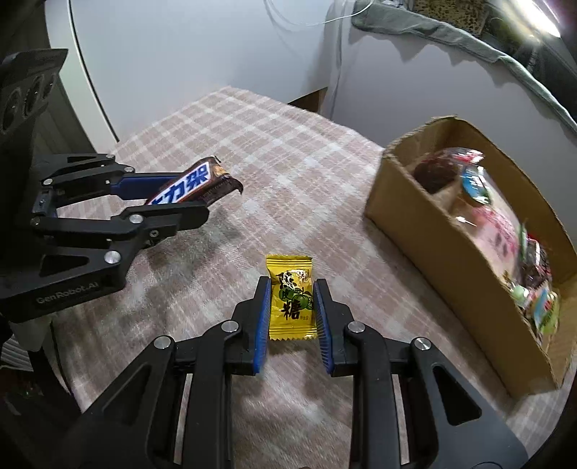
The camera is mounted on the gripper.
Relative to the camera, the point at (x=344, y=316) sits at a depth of 8.8 cm.
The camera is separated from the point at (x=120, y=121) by 25.0 cm.
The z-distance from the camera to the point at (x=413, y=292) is 14.2 cm.
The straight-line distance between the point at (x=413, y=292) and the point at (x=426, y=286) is 1.3 cm.
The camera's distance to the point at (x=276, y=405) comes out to 10.4 cm.
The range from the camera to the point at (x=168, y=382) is 5.0 cm.
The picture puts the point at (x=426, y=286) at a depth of 14.3 cm.
